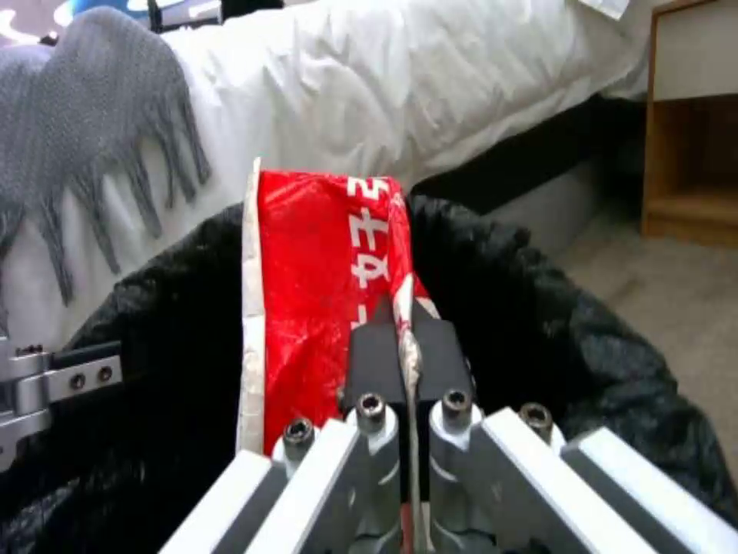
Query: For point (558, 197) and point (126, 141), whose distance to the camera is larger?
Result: Point (558, 197)
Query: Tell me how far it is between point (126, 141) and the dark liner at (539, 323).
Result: 19.0in
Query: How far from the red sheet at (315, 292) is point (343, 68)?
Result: 19.8in
